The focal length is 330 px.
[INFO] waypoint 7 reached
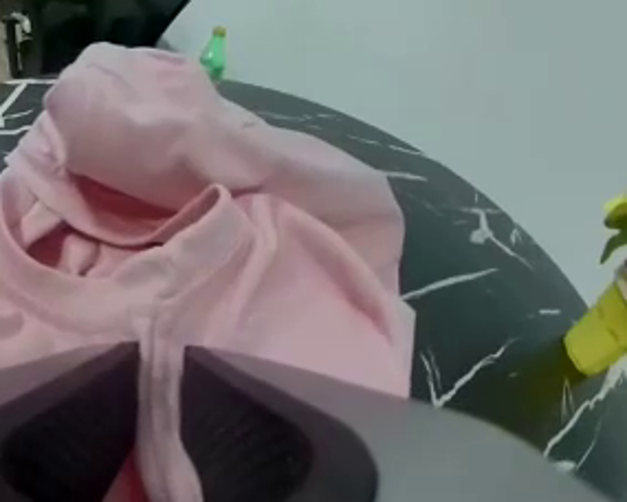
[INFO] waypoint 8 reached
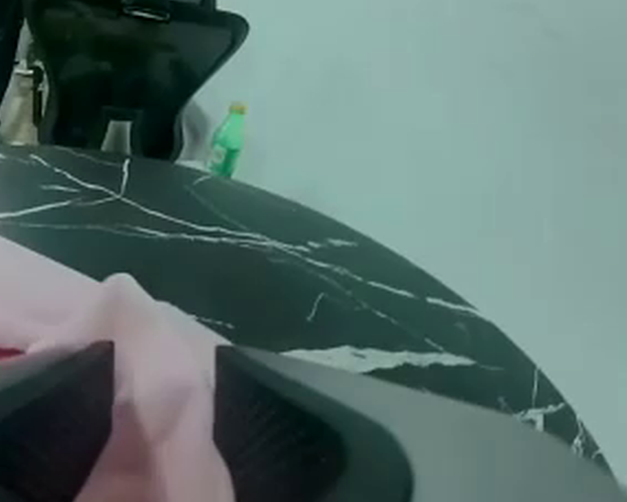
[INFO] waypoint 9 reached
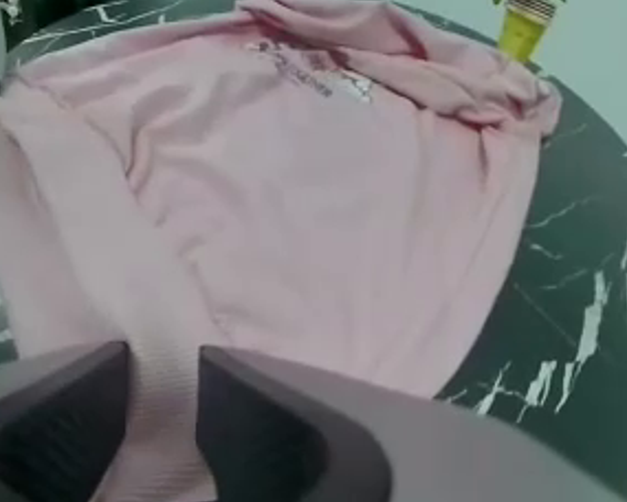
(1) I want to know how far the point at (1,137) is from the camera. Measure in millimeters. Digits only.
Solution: 136
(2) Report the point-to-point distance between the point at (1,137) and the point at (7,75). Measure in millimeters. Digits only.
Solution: 85
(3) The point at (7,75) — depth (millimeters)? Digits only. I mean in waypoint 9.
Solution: 161
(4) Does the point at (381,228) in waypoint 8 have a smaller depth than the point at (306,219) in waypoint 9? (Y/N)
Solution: N
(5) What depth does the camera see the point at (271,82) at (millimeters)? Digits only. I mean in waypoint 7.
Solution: 965
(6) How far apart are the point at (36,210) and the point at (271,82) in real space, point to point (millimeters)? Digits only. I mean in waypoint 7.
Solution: 981
